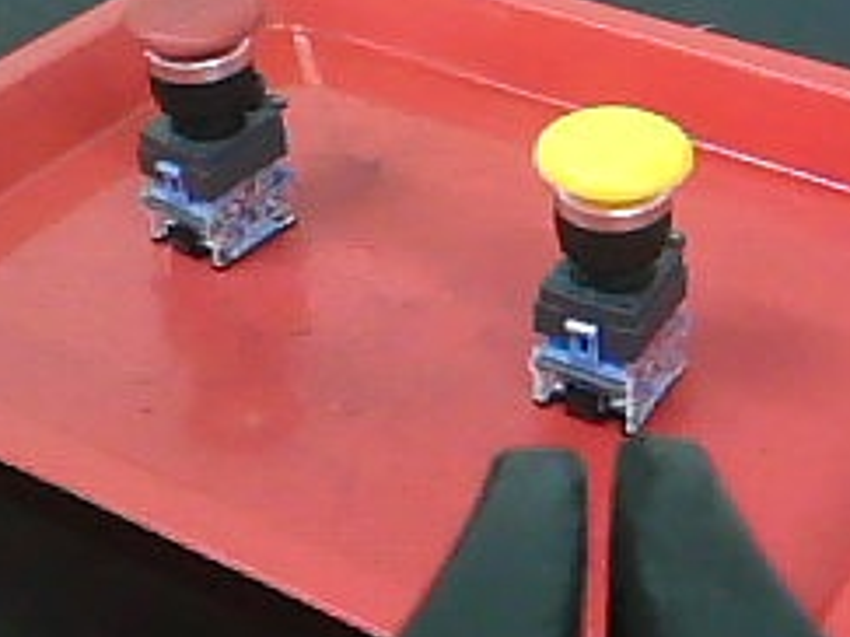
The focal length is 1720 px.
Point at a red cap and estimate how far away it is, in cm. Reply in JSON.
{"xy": [183, 19], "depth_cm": 47.5}
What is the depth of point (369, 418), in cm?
44.8
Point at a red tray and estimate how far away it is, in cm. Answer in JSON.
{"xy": [299, 414], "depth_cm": 44.9}
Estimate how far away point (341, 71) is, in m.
0.61
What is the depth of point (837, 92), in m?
0.54
